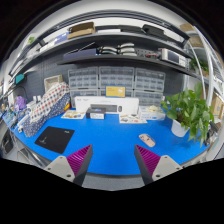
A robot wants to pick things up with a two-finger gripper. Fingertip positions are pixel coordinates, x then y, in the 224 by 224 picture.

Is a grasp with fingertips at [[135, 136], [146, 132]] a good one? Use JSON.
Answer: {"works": false, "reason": "slips"}

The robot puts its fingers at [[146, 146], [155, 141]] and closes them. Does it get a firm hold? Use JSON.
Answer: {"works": true}

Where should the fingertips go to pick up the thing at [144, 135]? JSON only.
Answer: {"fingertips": [[142, 143], [152, 137]]}

